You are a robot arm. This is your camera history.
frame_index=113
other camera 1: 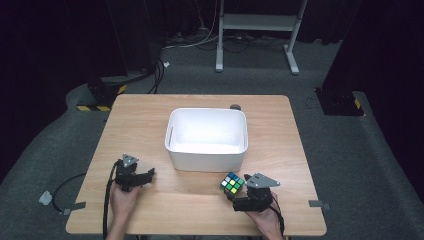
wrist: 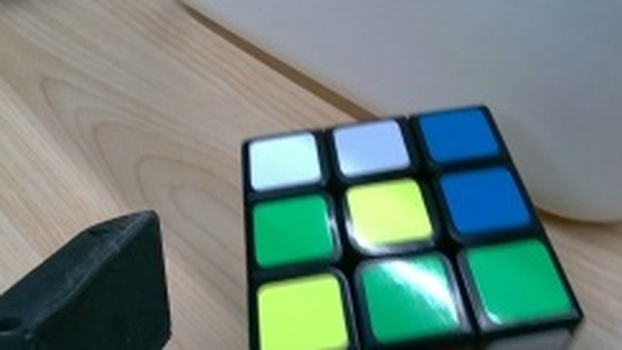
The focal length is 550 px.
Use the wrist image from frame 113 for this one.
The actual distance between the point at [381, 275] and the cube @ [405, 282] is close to 0.4 cm.
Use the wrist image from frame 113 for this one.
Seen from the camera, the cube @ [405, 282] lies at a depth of 9.5 cm.
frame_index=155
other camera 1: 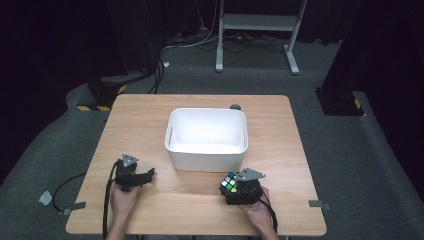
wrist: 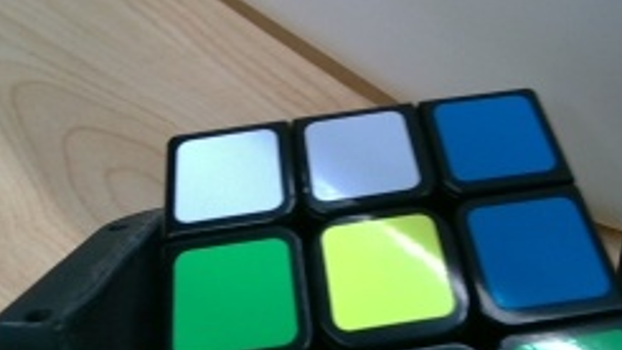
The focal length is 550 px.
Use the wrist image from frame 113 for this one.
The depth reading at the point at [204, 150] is 20.7 cm.
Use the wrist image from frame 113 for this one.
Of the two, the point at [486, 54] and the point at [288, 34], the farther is the point at [288, 34].
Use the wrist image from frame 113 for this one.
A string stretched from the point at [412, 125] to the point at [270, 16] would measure 10.6 cm.
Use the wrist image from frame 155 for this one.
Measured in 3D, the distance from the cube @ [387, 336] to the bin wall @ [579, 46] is 7.0 cm.
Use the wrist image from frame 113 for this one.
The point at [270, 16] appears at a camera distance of 21.0 cm.
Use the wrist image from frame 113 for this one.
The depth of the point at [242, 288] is 16.5 cm.
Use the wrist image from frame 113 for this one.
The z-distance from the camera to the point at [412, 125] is 12.2 cm.
